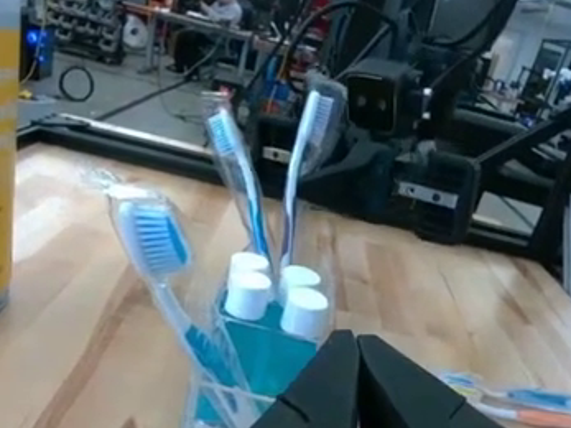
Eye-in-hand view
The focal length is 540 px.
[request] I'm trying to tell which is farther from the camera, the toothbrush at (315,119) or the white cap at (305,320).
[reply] the toothbrush
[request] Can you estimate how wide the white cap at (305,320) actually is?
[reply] about 2.3 centimeters
